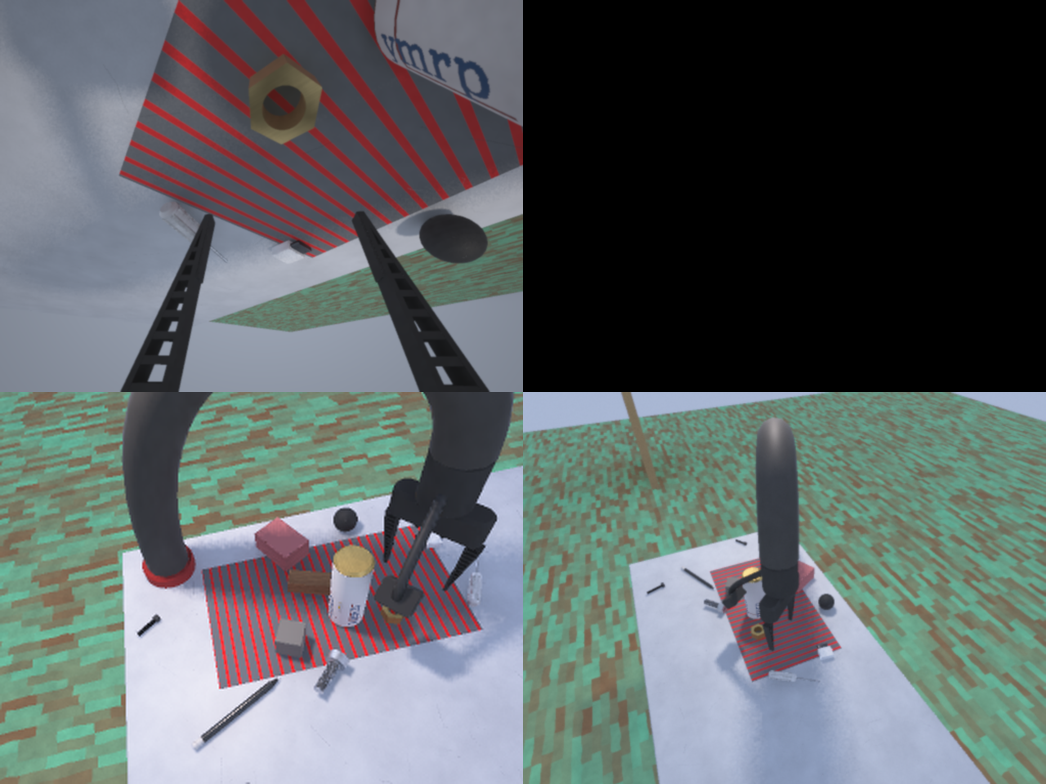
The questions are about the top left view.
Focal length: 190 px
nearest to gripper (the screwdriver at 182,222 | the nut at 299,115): the nut
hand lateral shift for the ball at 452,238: 14.1 centimetres to the right
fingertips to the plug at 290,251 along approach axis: 2.1 centimetres
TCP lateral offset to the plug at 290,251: 1.7 centimetres to the right
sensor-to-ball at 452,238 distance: 15.2 centimetres
